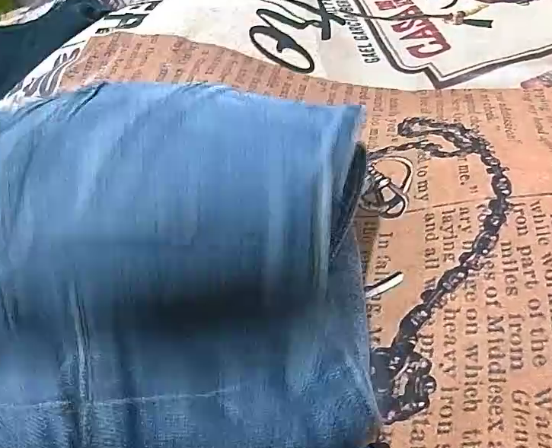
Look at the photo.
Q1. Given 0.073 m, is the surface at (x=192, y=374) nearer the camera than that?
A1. no

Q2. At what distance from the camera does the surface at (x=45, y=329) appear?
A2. 0.09 m

